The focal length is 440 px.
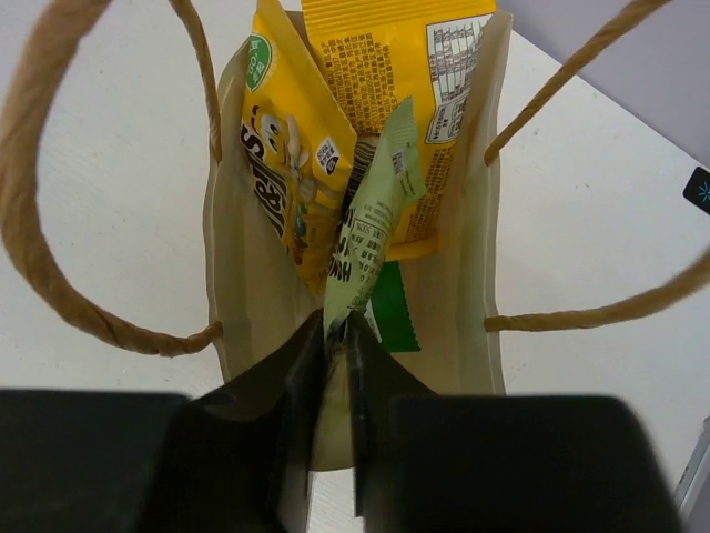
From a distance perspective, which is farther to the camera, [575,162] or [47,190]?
[575,162]

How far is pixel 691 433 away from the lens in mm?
362

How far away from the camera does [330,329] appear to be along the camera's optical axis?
0.422 feet

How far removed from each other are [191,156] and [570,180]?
0.315 metres

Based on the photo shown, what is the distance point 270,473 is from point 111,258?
0.313 metres

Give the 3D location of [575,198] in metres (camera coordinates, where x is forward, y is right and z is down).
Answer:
(0.370, 0.189, -0.064)

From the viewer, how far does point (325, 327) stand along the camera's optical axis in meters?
0.130

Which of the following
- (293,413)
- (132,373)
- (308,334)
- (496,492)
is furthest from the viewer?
(132,373)

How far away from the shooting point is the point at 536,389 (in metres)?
0.349

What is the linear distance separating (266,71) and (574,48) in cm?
35.1

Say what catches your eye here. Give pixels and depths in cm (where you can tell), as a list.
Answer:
- pinched green pack (372, 217): 12.5 cm
- paper bag (239, 279)

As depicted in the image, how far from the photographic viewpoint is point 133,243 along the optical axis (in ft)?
1.064

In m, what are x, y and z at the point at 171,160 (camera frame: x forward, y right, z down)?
(0.333, -0.142, -0.087)

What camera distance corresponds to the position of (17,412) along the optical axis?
1.29 inches

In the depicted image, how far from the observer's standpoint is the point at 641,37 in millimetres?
332

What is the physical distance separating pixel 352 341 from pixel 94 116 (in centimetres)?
32.2

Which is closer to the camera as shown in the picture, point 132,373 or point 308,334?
point 308,334

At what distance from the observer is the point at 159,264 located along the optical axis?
325mm
